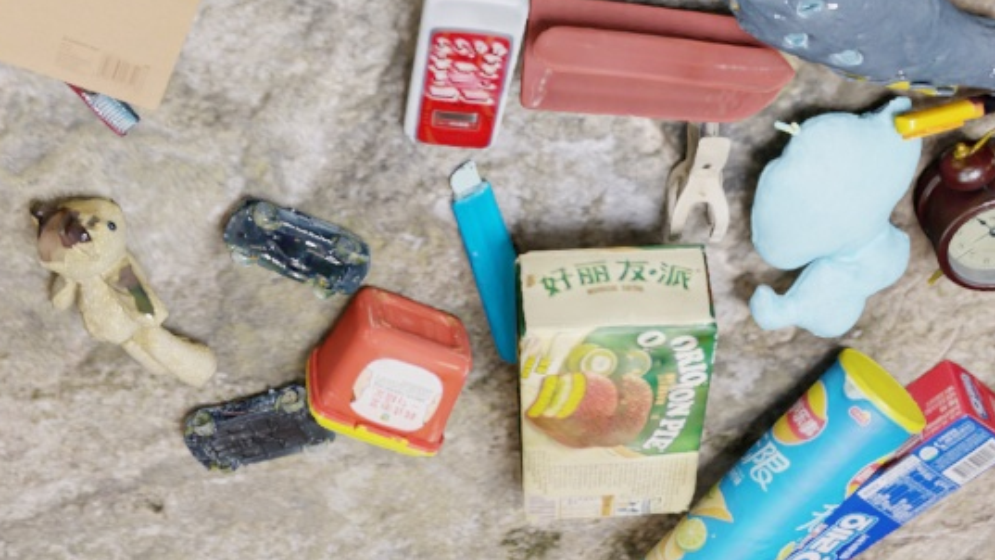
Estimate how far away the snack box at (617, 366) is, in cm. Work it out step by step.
Edge pixels: (617, 247), (617, 515)
Real size across the view ≈ 16.7 cm
Size in pixels = 515 - 247 = 268 px
Focal length ≈ 1700 px
Depth = focal length · real size / size in pixels = 1700 · 16.7 / 268 = 105.9 cm
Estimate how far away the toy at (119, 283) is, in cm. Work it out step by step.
Edge pixels: (73, 196), (196, 387)
Real size across the view ≈ 13.9 cm
Size in pixels = √((196 - 73)² + (387 - 196)²) = 227 px
Depth = focal length · real size / size in pixels = 1700 · 13.9 / 227 = 104.1 cm
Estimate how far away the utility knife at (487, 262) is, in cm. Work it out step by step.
Edge pixels: (456, 167), (516, 360)
Real size across the view ≈ 12.6 cm
Size in pixels = √((516 - 456)² + (360 - 167)²) = 202 px
Depth = focal length · real size / size in pixels = 1700 · 12.6 / 202 = 106.0 cm
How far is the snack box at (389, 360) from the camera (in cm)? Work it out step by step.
Edge pixels: (311, 351), (456, 402)
Real size across the view ≈ 9.7 cm
Size in pixels = √((456 - 311)² + (402 - 351)²) = 154 px
Depth = focal length · real size / size in pixels = 1700 · 9.7 / 154 = 107.1 cm
